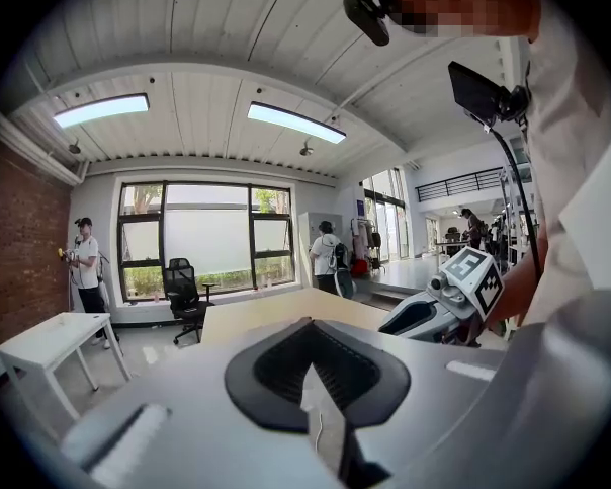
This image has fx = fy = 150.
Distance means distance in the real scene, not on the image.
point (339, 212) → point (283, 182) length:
5.8 feet
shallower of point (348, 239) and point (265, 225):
Point (265, 225)
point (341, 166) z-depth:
11.1 feet
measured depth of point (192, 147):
6.7 feet
